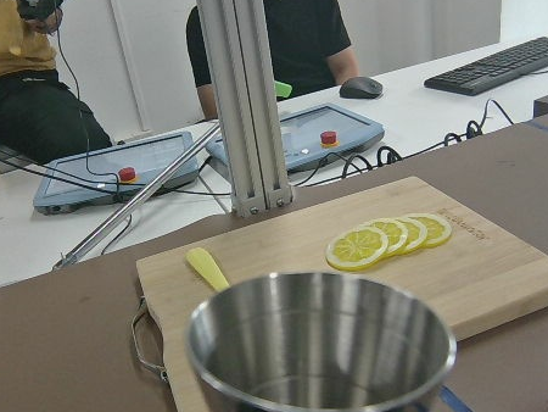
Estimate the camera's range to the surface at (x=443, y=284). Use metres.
Looks like 0.469 m.
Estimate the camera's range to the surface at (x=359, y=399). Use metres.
Looks like 0.173 m.
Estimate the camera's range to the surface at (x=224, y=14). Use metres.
Looks like 0.551 m.
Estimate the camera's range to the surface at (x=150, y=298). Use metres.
Looks like 0.510 m.
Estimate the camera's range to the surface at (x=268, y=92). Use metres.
Looks like 0.599 m.
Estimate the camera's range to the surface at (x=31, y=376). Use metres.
Looks like 0.465 m.
